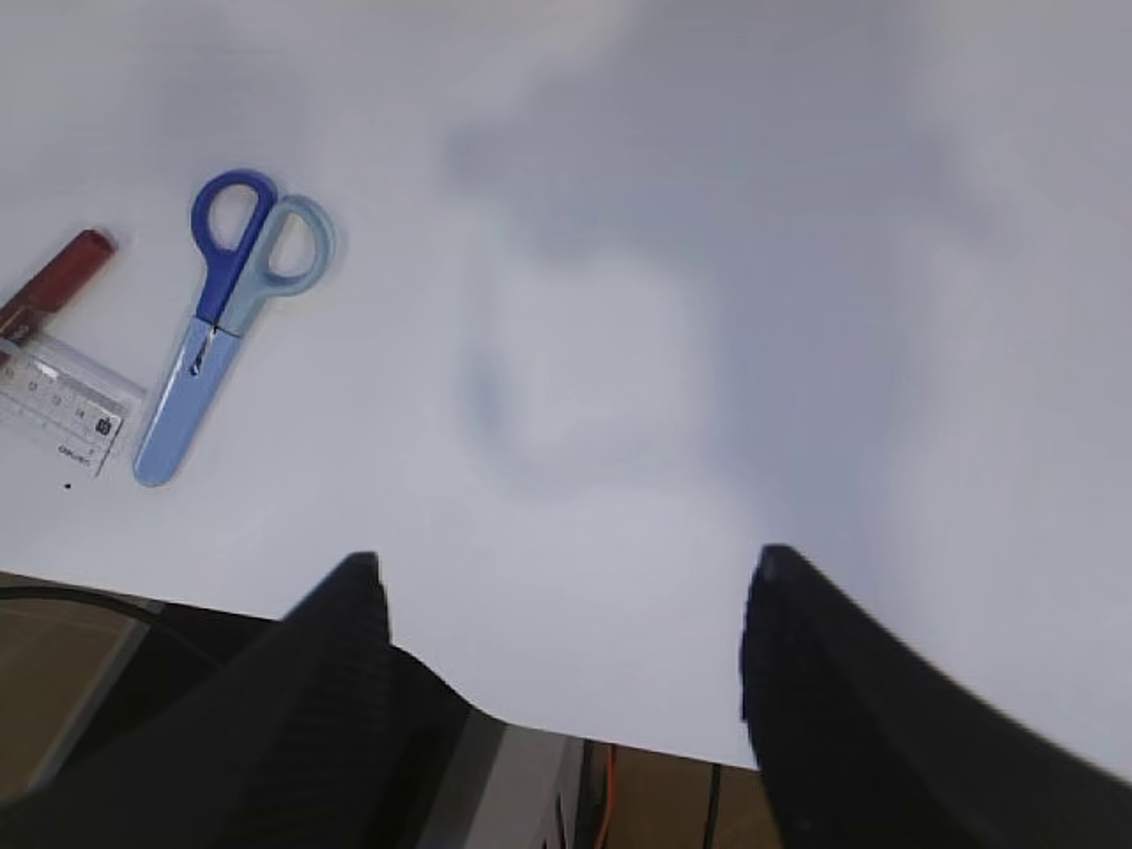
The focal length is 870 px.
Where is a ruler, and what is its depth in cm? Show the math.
Location: (61, 398)
Endpoints: (37, 442), (77, 354)
Span in pixels = sqrt((77 - 37)**2 + (442 - 354)**2) = 97 px
Actual span ~ 3.8 cm
Depth = focal length * actual span / span in pixels = 870 * 3.8 / 97 = 34.1 cm
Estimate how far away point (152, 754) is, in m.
0.073
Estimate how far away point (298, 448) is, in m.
0.326
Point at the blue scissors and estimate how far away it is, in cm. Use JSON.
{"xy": [241, 282], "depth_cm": 31.2}
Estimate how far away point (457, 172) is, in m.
0.307
